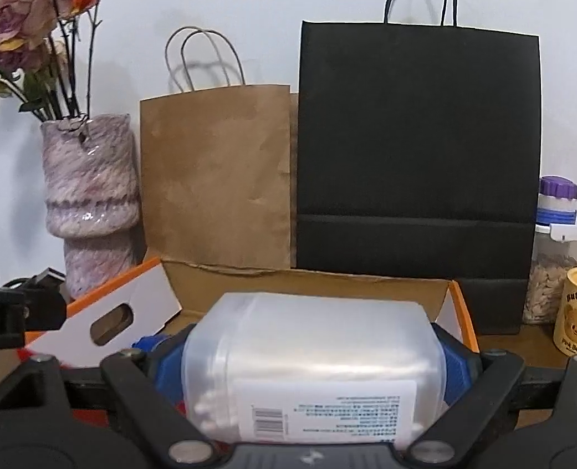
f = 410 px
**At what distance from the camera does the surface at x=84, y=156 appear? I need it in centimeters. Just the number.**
44.9

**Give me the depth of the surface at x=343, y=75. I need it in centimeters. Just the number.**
39.1

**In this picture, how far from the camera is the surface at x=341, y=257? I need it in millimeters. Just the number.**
427

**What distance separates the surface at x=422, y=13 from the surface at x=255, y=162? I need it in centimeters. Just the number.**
28.8

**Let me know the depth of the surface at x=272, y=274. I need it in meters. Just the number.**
0.437

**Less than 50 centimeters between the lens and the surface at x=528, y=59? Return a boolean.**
True

